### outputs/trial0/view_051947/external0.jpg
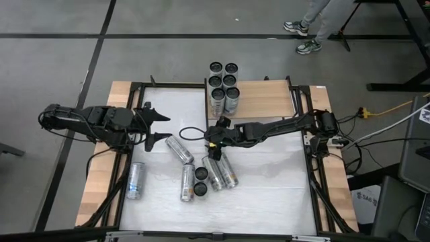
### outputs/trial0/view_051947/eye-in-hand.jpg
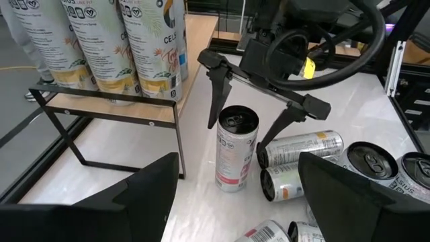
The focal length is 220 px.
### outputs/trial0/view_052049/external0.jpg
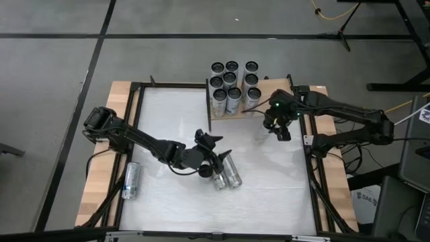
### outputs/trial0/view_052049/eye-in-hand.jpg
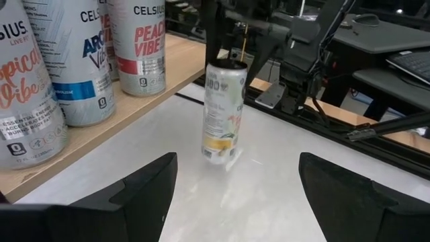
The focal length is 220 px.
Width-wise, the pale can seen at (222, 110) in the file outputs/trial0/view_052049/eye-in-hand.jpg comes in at 5.5 cm.
